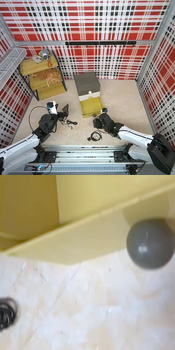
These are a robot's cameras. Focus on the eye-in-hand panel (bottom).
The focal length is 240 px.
distance camera to the spot at 114,285: 18.5 centimetres
Euclidean distance the round grey knob seen at 150,242 to the spot at 22,287: 15.8 centimetres
the round grey knob seen at 150,242 z distance from camera: 12.8 centimetres
nearest to cam (the spot at 22,287|the spot at 173,339): The spot at 173,339
measured depth of the spot at 33,251: 17.3 centimetres
distance from camera to the spot at 0,239: 18.5 centimetres
